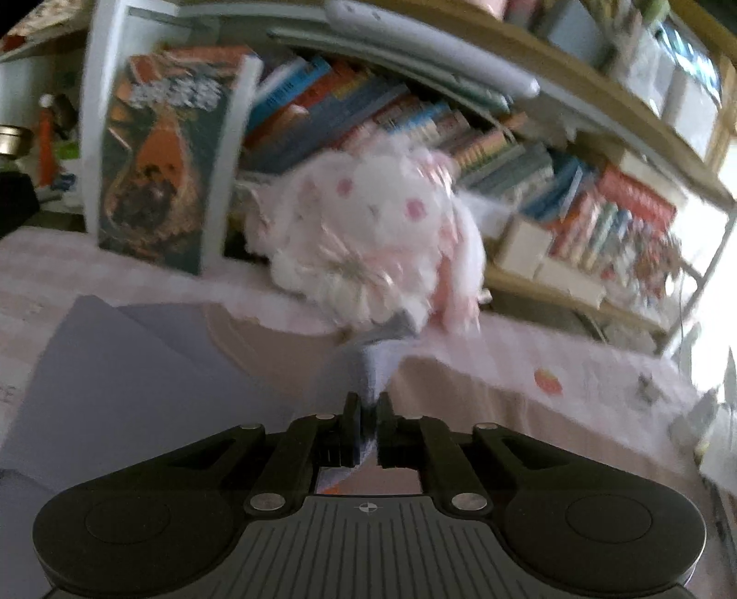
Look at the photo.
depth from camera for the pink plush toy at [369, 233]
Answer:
27 centimeters
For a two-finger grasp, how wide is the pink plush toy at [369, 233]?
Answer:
16 centimeters
